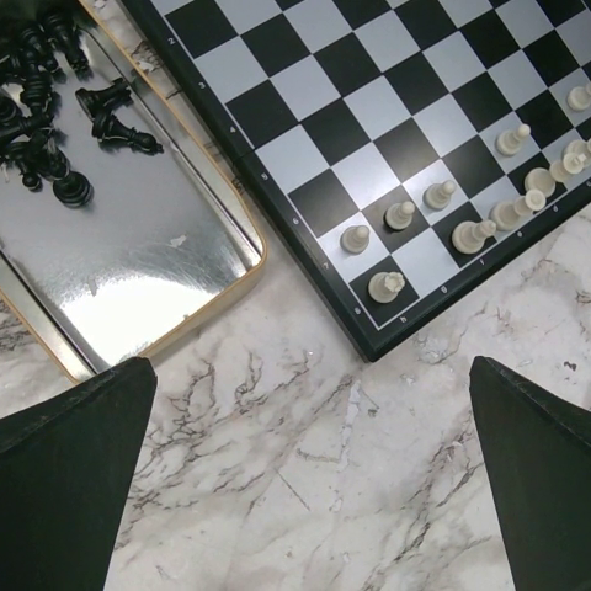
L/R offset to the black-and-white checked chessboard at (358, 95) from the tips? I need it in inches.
The horizontal offset in the image from the tool tip to the black-and-white checked chessboard is 0.9 inches to the right.

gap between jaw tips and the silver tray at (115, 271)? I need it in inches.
From the fingertips, the distance to the silver tray comes to 7.7 inches.

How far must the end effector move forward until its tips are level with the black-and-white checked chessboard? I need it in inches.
The axial distance from the jaws to the black-and-white checked chessboard is 8.9 inches.

